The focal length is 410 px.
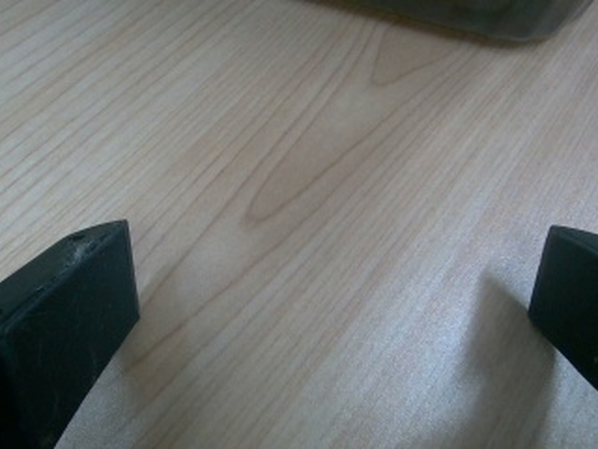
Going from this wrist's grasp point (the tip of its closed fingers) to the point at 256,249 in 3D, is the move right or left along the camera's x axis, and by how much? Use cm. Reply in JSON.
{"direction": "left", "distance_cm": 1.9}

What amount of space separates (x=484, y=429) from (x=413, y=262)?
0.039 m

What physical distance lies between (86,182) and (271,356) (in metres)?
0.069

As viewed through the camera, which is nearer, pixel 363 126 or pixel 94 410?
pixel 94 410

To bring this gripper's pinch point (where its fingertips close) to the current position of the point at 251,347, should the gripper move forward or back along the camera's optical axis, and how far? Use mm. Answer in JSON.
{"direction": "back", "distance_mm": 21}

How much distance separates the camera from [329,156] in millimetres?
116

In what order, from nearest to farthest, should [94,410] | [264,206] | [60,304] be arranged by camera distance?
[60,304] → [94,410] → [264,206]

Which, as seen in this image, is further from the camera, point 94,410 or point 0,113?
point 0,113

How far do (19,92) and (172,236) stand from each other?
7.2 centimetres

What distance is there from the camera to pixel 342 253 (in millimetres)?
103

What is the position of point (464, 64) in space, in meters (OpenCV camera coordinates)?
(0.054, -0.052, 0.132)

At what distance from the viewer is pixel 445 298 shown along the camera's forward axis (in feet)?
0.324

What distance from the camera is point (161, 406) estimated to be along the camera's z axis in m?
0.087

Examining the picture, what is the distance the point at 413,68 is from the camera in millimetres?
131

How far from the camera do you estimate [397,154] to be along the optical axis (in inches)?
4.58

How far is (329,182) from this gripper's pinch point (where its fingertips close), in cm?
1.9

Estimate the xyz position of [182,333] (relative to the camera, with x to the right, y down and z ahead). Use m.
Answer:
(-0.027, 0.025, 0.094)

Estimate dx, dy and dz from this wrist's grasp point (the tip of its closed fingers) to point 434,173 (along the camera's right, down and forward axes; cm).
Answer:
(2.9, -2.2, 0.0)

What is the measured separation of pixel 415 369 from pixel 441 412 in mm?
10

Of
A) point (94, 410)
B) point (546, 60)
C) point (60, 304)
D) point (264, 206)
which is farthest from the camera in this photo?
point (546, 60)

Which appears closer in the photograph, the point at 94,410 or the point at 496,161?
the point at 94,410

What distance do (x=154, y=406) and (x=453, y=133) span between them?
107 millimetres

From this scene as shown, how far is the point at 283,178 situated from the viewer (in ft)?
0.368

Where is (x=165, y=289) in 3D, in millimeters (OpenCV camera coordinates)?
(-32, 16, 98)

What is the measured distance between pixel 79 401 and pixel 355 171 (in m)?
0.083

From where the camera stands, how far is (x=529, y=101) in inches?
4.96

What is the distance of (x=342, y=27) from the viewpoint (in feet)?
0.454
